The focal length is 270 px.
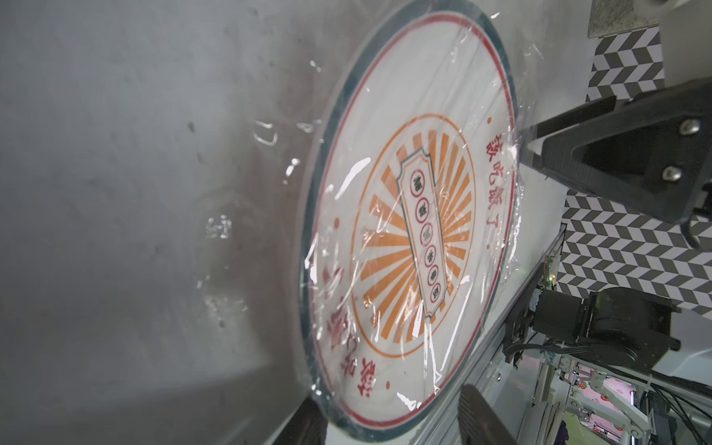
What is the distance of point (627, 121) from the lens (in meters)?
0.13

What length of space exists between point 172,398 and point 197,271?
3.0 centimetres

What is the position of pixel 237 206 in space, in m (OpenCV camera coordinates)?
(-0.029, -0.003, 0.066)

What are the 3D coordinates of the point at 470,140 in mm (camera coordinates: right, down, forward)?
(64, -43, 146)

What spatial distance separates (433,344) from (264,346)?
0.12 metres

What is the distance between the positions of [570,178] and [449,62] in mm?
102

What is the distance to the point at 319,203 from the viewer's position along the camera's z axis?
0.248 ft

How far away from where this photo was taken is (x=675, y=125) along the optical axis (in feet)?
0.43

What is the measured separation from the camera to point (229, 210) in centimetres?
6.6

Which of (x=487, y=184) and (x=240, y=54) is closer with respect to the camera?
(x=240, y=54)

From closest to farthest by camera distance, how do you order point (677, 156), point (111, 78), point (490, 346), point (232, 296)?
point (111, 78)
point (232, 296)
point (677, 156)
point (490, 346)

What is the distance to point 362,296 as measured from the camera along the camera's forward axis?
103mm

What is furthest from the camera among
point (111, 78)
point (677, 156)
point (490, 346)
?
point (490, 346)

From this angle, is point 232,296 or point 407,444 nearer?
point 232,296

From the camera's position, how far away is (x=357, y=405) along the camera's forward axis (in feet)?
0.38

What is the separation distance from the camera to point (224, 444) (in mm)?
76

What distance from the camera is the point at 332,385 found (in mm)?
100

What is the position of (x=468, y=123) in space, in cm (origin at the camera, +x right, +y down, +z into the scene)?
(6.0, -4.9, 14.0)

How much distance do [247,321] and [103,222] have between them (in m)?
0.04

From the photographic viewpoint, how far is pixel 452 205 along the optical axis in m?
0.15

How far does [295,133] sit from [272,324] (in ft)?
0.17

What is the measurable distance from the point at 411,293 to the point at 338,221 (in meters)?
0.07

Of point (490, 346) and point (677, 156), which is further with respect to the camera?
point (490, 346)
